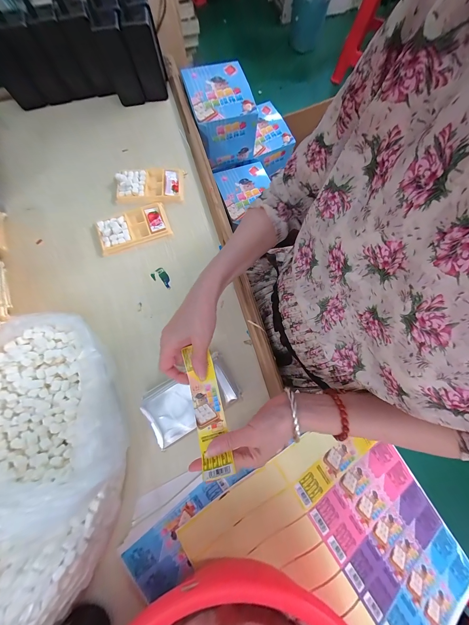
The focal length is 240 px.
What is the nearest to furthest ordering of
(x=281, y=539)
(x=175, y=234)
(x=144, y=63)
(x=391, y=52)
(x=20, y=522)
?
(x=391, y=52) < (x=20, y=522) < (x=281, y=539) < (x=175, y=234) < (x=144, y=63)

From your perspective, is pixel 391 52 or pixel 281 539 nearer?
pixel 391 52

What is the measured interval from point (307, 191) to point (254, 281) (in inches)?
8.73

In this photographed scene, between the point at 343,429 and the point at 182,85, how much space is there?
30.00 inches

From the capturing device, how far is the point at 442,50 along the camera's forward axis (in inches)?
5.27

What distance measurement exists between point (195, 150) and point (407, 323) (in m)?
0.606

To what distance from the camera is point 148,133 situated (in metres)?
0.582

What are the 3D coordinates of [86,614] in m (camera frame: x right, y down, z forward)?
(-0.194, 0.399, 0.330)

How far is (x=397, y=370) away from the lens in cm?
21.1

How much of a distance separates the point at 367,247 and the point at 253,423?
0.229 meters

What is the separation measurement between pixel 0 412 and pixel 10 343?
10.4 centimetres

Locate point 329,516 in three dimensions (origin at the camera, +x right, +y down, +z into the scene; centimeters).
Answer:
(14.1, 29.8, 34.6)

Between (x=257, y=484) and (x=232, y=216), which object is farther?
(x=232, y=216)

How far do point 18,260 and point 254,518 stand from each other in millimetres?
612

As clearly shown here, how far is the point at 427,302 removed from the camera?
16.5cm

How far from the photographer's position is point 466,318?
5.78 inches

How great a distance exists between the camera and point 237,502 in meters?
0.363

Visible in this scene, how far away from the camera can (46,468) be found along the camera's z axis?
13.71 inches

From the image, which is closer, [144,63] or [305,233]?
[305,233]

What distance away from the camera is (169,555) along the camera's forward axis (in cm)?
34.9

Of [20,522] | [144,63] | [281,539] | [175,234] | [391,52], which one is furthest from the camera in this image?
[144,63]

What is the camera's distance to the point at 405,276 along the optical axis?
0.581 ft

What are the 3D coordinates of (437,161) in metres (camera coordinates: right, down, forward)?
(0.130, -0.096, 0.144)
